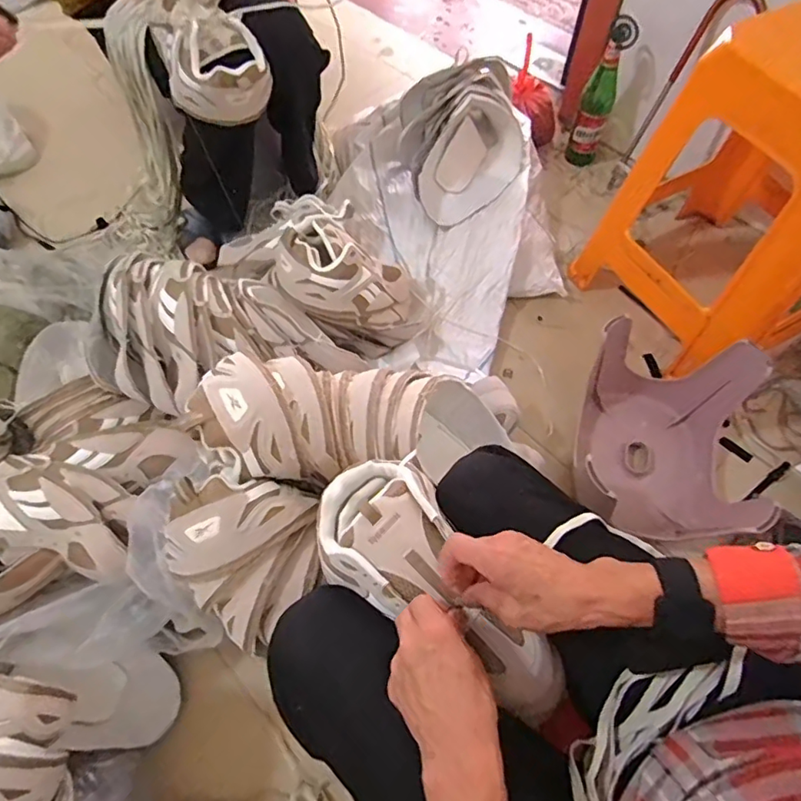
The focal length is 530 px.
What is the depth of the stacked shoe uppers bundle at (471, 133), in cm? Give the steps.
Endpoints: (435, 72), (489, 204)
True size ≈ 28.2 cm
Size in the image = √((489 - 435)² + (204 - 72)²) = 143 px
Distance from the camera = focal length × true size / size in the image = 530 × 28.2 / 143 = 104.5 cm
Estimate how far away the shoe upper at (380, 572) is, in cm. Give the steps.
Endpoints: (351, 467), (537, 726)
True size ≈ 28.0 cm
Size in the image = √((537 - 351)² + (726 - 467)²) = 319 px
Distance from the camera = focal length × true size / size in the image = 530 × 28.0 / 319 = 46.5 cm
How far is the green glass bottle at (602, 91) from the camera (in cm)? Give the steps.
Endpoints: (627, 15), (574, 166)
True size ≈ 35.3 cm
Size in the image = √((627 - 574)² + (166 - 15)²) = 160 px
Distance from the camera = focal length × true size / size in the image = 530 × 35.3 / 160 = 116.9 cm
